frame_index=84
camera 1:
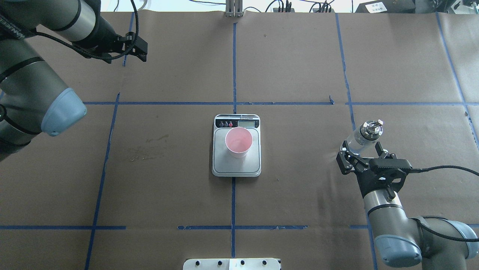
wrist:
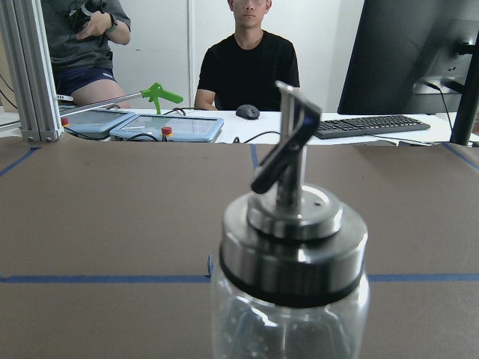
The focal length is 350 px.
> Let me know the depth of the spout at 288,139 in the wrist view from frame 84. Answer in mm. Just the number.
106
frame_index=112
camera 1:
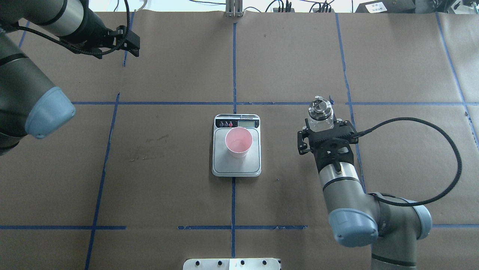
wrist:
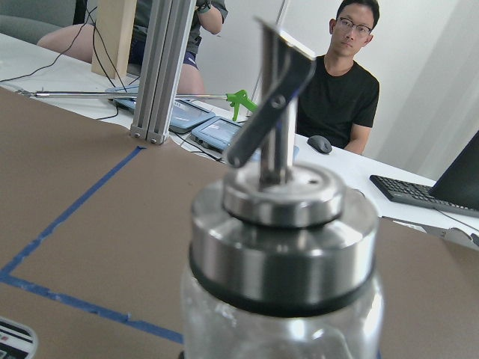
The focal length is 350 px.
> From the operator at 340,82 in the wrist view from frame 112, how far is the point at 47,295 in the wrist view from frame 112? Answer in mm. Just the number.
1546
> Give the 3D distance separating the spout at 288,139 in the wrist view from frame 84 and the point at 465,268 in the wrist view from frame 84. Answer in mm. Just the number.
358
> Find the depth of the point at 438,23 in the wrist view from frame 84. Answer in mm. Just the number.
741
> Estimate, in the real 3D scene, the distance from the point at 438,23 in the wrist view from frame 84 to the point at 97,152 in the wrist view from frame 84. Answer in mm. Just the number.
751
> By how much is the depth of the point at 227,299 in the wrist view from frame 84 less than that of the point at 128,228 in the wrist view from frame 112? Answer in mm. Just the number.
325
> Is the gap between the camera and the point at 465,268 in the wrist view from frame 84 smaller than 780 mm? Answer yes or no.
Yes
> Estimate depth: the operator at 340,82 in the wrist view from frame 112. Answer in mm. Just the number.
1614
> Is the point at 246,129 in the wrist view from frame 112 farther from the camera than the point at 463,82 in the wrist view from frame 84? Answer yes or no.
No
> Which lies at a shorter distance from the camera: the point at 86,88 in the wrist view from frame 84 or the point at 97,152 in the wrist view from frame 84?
point at 97,152 in the wrist view from frame 84
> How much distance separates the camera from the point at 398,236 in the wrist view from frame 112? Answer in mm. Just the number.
643
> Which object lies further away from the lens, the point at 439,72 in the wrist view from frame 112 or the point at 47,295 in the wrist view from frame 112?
point at 439,72 in the wrist view from frame 112
